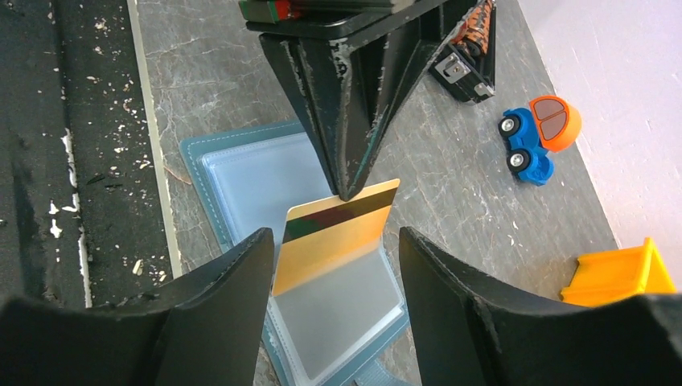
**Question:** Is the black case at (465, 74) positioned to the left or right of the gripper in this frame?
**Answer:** right

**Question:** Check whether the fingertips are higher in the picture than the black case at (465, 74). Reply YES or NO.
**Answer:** NO.

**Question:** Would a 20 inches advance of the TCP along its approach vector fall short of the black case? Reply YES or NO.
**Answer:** NO.

